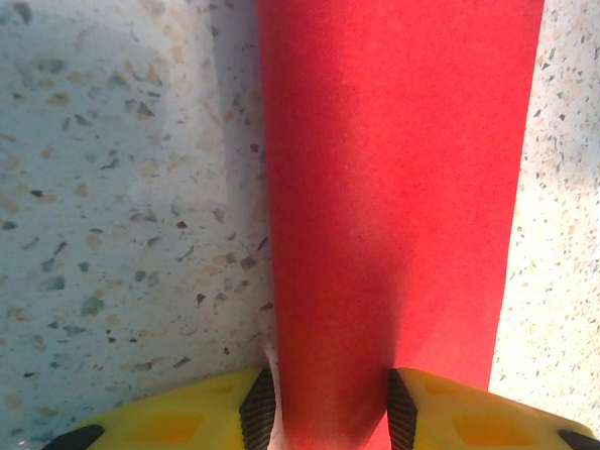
you're the gripper. is the red sheet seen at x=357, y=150 less than 3 centimetres from your fingertips? Return a boolean.

False

